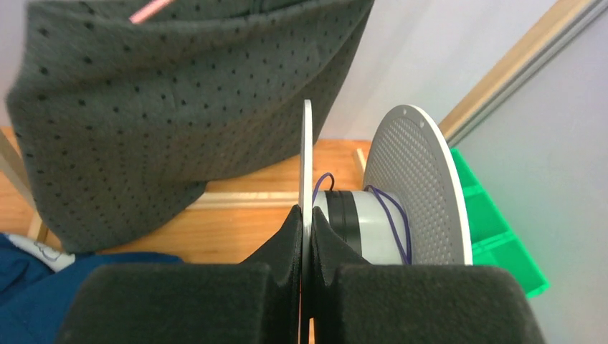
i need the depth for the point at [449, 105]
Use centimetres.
77.1 centimetres

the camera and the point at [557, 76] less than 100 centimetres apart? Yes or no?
yes

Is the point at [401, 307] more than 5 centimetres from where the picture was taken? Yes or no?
no

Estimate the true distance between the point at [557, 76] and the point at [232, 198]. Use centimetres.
72.2 centimetres

